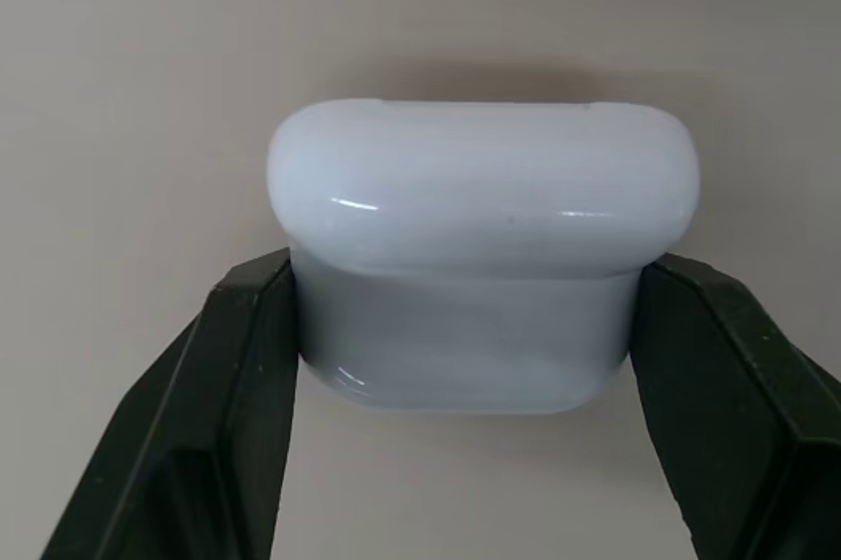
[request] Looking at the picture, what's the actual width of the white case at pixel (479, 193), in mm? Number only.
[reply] 47
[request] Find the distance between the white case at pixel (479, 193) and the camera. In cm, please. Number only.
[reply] 7.4
